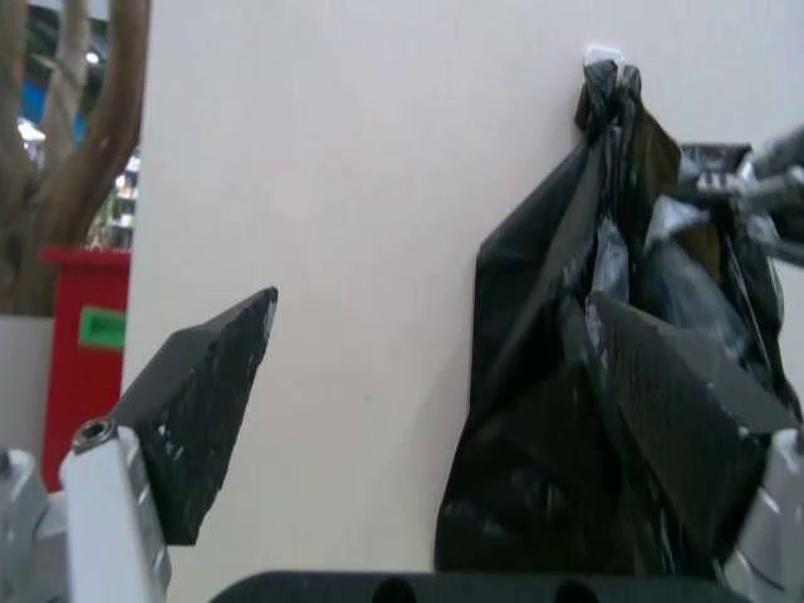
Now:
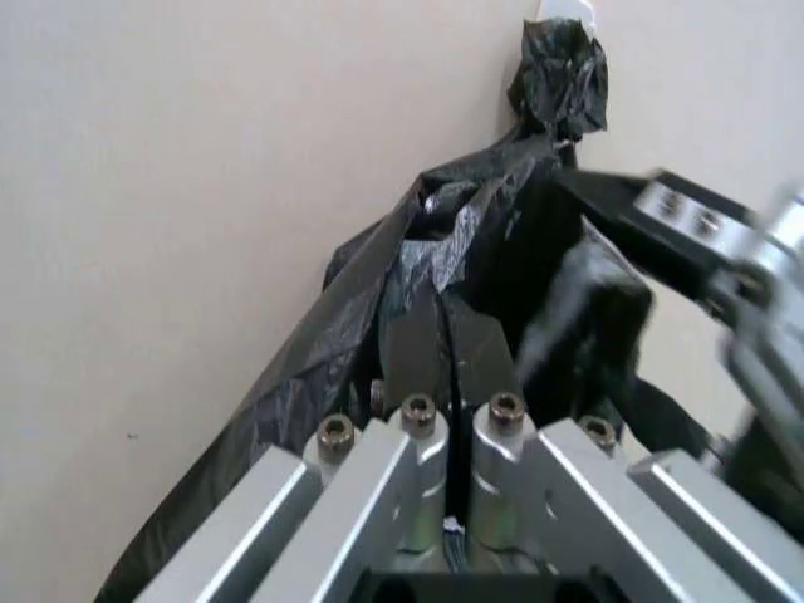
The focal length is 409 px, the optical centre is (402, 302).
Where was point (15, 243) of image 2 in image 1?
[308, 278]
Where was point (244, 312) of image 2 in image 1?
[430, 295]
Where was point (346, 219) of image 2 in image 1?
[485, 222]
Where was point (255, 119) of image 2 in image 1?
[426, 176]
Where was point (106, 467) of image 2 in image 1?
[357, 415]
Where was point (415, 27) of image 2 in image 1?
[510, 97]
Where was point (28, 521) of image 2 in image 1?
[316, 457]
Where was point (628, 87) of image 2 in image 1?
[660, 87]
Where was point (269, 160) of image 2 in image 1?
[436, 197]
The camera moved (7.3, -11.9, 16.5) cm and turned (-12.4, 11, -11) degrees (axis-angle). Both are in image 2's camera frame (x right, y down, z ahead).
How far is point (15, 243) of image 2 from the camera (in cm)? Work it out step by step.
In image 1: (308, 278)
Lens distortion: small, but non-square pixels can throw off triangulation
Depth ≈ 26.2 cm
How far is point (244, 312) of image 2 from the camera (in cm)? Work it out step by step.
In image 1: (430, 295)
Lens distortion: small
With the camera's turn undone = (430, 295) rotated by (12.4, -11, 11) degrees = (361, 203)
Shift in x = 361 - 244 = 117 px
Pixels from centre = 361 - 402 = -41 px
Depth = (focal length · move right - pixels from centre · move ahead) / shift = (409 · 7.3 - (-41) · 16.5) / 117 = (2985.7 - (-676.5)) / 117 = 3662.2 / 117 = 31.3 cm
